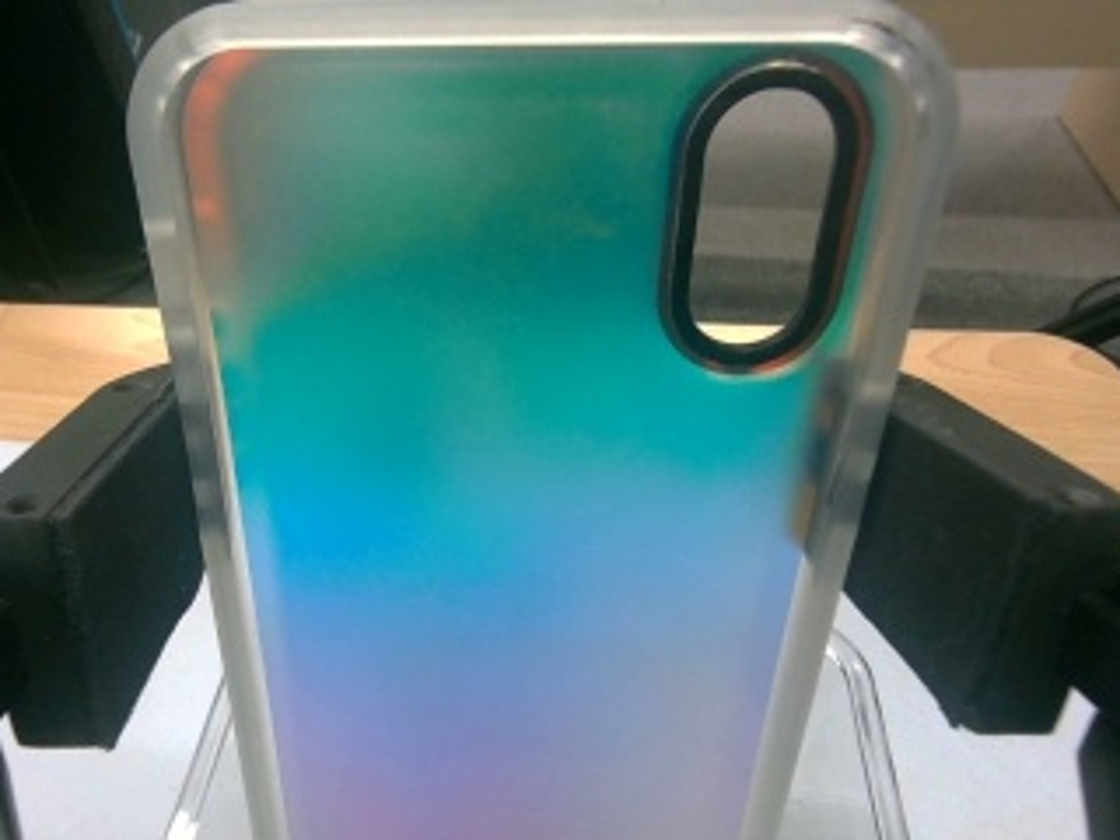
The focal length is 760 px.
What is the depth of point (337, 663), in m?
0.102
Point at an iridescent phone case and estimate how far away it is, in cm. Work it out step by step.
Pixel: (498, 488)
Endpoints: (183, 420), (883, 420)
Apparent span = 883 - 183 = 700 px
Real span ≈ 7.9 cm
Depth = focal length × real span / apparent span = 760 × 7.9 / 700 = 8.6 cm
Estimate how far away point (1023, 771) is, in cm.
16.5
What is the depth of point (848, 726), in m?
0.176
